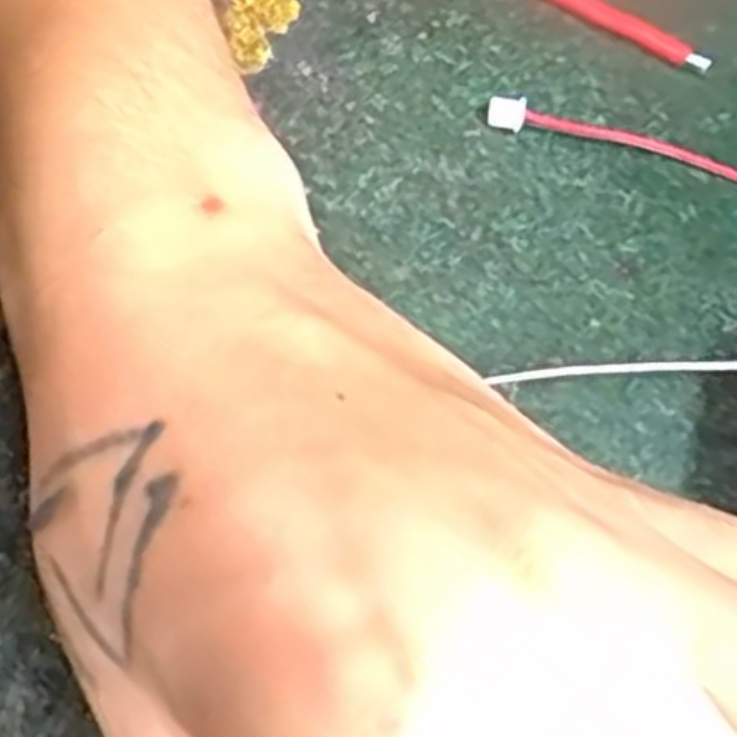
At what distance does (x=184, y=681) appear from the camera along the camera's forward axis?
0.459 ft

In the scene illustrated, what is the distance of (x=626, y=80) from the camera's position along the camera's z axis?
0.934ft

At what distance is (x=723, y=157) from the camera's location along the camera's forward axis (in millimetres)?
282

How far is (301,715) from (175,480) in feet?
0.108

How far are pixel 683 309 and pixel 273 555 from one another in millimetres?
162

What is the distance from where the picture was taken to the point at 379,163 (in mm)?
262

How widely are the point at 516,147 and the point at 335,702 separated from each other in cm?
17.8

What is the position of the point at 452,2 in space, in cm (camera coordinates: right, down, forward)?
(2.3, -10.0, 28.3)

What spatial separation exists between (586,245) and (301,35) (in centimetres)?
9.0

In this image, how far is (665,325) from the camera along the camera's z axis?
0.263 metres

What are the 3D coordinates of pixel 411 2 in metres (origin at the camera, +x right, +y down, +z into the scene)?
(0.012, -0.099, 0.280)

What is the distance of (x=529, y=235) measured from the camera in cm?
26.3

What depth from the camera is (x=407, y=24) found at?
27.8 centimetres

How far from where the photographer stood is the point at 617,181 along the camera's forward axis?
0.274m

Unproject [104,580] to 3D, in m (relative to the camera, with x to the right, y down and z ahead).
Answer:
(-0.036, 0.029, 0.147)

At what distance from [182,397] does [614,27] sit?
0.194m

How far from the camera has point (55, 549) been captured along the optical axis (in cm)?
15.4
